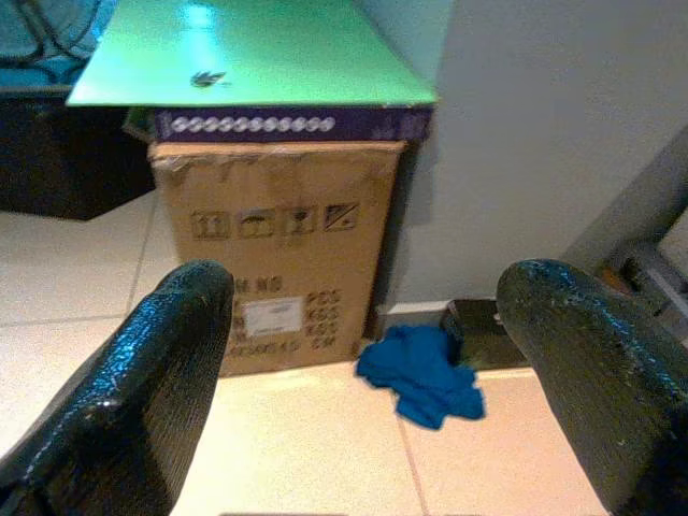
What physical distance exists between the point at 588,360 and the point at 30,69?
1391mm

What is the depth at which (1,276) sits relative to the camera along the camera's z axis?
97.0cm

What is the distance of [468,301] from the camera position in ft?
2.87

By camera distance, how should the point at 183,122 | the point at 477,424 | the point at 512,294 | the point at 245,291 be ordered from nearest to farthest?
1. the point at 512,294
2. the point at 183,122
3. the point at 245,291
4. the point at 477,424

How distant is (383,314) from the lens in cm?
87.6

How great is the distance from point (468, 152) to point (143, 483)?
25.56 inches

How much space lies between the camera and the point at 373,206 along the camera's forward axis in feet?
1.99

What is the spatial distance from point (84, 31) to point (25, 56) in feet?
0.61

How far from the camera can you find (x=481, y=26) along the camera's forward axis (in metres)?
0.53

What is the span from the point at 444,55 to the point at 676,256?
0.61m

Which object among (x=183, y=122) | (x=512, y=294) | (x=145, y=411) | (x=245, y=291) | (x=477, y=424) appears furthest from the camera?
(x=477, y=424)

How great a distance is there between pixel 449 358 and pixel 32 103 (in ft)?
3.45

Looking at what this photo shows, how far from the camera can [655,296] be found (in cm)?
77.4

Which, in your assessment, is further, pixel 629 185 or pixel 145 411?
pixel 629 185

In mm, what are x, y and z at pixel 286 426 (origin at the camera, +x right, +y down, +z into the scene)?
(-101, 311, 777)

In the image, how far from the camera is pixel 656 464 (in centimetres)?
6.1

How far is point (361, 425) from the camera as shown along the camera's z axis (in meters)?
0.79

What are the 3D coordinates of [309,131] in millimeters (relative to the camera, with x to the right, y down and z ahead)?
(-42, -150, 537)

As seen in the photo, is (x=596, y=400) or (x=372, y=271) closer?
(x=596, y=400)

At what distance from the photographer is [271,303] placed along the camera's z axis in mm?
702

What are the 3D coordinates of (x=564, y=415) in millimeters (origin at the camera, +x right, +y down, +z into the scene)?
(42, 31, 82)

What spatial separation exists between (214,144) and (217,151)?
1.3 cm

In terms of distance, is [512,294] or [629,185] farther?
[629,185]
